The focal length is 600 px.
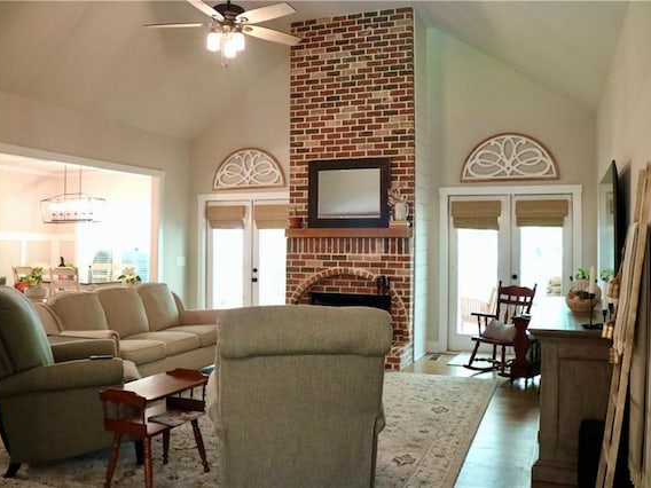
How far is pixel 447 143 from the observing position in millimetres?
7227

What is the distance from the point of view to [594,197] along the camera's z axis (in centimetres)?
665

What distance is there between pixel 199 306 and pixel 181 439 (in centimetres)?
452

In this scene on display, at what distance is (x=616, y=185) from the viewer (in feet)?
12.7

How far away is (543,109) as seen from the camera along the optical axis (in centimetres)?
681

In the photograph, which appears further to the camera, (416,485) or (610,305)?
(610,305)

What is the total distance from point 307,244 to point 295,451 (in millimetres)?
4333

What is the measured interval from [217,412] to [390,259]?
4.11 m

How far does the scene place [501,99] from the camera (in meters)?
6.98

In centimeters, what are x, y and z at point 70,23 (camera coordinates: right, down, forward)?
(-238, -206, 560)

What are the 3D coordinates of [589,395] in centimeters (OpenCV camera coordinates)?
(143, 82, 325)

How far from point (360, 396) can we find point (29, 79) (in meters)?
4.94

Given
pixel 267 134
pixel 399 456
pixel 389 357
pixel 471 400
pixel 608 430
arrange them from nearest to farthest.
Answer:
1. pixel 608 430
2. pixel 399 456
3. pixel 471 400
4. pixel 389 357
5. pixel 267 134

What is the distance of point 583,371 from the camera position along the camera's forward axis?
327cm

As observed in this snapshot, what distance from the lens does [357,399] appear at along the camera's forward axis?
278 cm

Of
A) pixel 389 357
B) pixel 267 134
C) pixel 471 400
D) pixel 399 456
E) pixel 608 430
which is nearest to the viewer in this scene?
pixel 608 430

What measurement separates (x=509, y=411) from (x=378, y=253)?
2409 mm

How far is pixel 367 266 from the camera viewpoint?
6.72m

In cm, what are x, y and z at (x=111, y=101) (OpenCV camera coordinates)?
(-244, -163, 686)

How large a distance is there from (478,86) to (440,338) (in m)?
3.04

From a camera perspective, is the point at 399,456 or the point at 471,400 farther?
the point at 471,400

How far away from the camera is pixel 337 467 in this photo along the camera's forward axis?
282 cm

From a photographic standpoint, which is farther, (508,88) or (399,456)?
(508,88)
